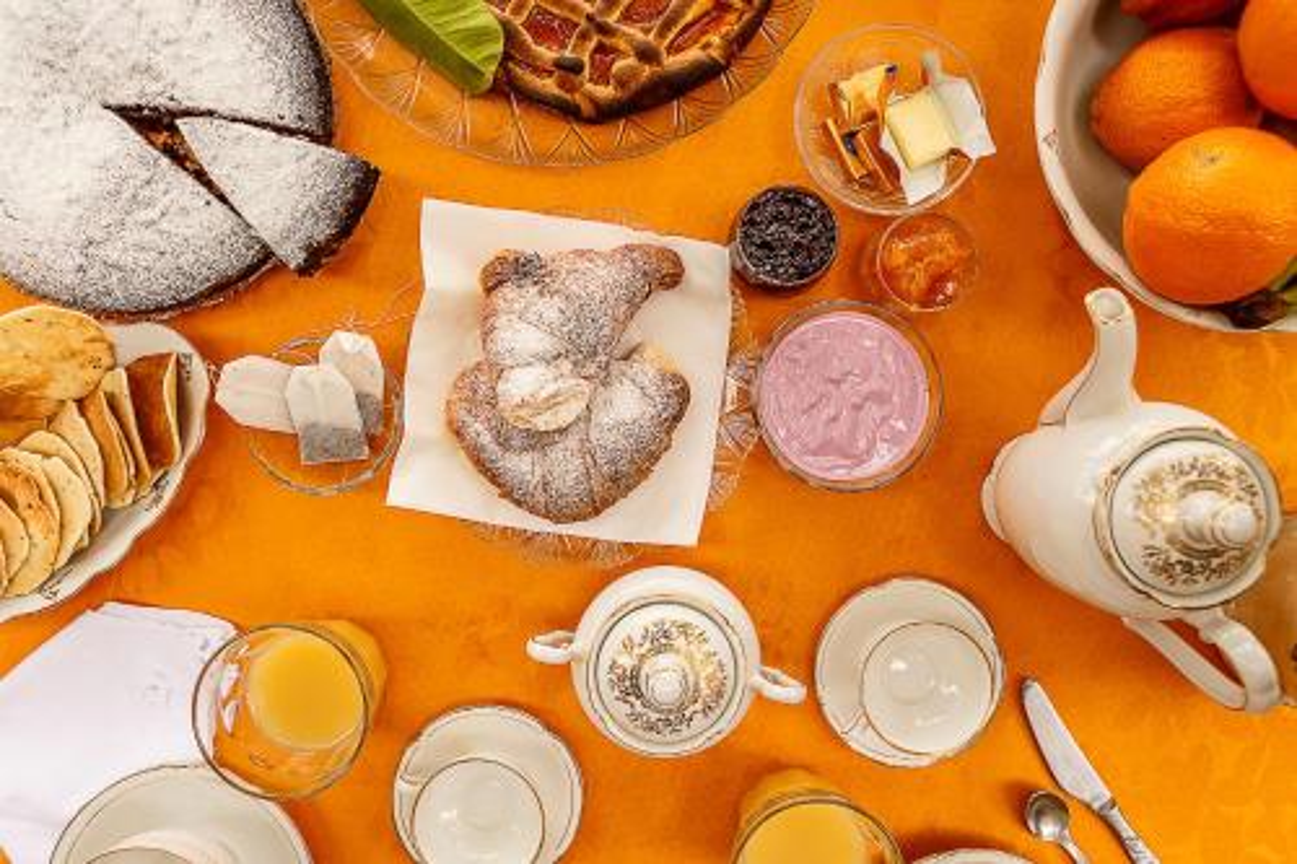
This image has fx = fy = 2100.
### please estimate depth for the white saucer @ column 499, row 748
129 centimetres.

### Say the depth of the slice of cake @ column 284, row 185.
127 centimetres.

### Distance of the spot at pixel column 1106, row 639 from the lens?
131 centimetres.

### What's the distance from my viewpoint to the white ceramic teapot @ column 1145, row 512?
113 centimetres.

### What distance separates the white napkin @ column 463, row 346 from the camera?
129 centimetres.

